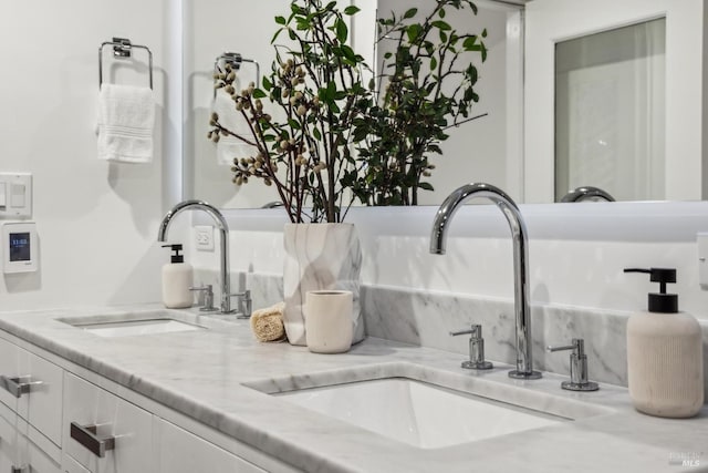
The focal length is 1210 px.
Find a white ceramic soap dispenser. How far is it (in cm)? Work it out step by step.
Pixel: (665, 355)
Opposite edges: (656, 268), (670, 417)
Apparent size = √((670 - 656)² + (417 - 268)²) = 150 px
Actual size ≈ 18.1 cm
Depth = focal length × actual size / apparent size = 1210 × 18.1 / 150 = 146.0 cm
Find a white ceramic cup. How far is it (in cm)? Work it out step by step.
Pixel: (329, 321)
Opposite edges: (329, 290), (329, 352)
Apparent size = 352 - 290 = 62 px
Actual size ≈ 9.7 cm
Depth = focal length × actual size / apparent size = 1210 × 9.7 / 62 = 189.3 cm
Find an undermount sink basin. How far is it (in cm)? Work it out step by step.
Pixel: (425, 403)
Opposite edges: (249, 387), (604, 413)
Apparent size = √((604 - 249)² + (413 - 387)²) = 356 px
Actual size ≈ 51.1 cm
Depth = focal length × actual size / apparent size = 1210 × 51.1 / 356 = 173.7 cm
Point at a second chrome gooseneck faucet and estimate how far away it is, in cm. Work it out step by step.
Pixel: (519, 263)
Opposite edges: (466, 185), (539, 376)
Apparent size = √((539 - 466)² + (376 - 185)²) = 204 px
Actual size ≈ 29.0 cm
Depth = focal length × actual size / apparent size = 1210 × 29.0 / 204 = 172.0 cm
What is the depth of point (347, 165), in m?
2.157
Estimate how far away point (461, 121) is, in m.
1.938
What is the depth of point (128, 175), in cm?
263.7
